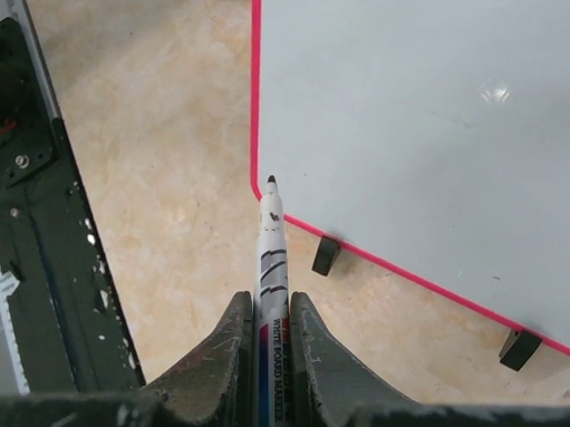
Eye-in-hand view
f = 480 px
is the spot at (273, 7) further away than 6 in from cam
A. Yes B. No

A

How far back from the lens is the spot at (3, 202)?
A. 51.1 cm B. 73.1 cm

A

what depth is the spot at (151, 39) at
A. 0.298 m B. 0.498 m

B

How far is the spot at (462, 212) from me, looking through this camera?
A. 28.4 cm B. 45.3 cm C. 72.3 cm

A

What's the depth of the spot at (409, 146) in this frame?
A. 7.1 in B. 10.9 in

B

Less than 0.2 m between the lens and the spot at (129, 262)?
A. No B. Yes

A

